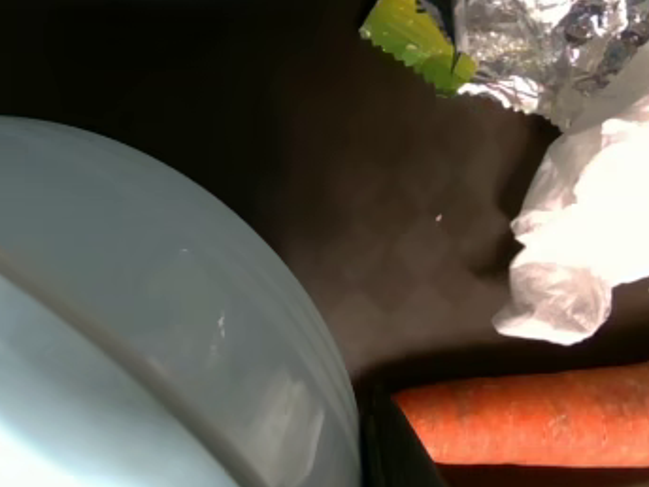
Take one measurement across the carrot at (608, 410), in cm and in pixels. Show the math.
Actual size ≈ 2.3 cm
Edges: (605, 369), (614, 464)
Size in the image = √((614 - 605)² + (464 - 369)²) = 95 px
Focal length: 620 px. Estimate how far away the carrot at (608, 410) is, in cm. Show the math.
Depth = focal length · actual size / size in the image = 620 · 2.3 / 95 = 15.0 cm
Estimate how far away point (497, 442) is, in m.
0.145
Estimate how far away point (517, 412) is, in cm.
14.7
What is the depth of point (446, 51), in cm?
13.8
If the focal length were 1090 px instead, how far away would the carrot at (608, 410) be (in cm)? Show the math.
Depth = focal length · actual size / size in the image = 1090 · 2.3 / 95 = 26.4 cm
